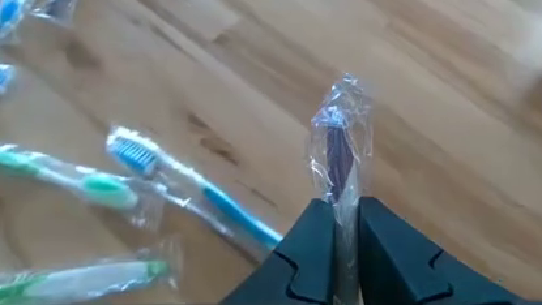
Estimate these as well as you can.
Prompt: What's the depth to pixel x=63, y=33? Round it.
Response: 34 centimetres.

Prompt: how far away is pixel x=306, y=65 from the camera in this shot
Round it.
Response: 32 centimetres.

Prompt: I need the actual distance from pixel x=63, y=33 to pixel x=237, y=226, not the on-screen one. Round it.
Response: 21 centimetres.

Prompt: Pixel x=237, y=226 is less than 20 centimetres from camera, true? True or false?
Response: False.

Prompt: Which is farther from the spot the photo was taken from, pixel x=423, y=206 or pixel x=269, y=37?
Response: Pixel x=269, y=37.

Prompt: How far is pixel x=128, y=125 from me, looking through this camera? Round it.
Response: 30 centimetres.

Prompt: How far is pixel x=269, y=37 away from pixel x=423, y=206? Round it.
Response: 18 centimetres.

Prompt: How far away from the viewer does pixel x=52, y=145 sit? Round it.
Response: 29 centimetres.

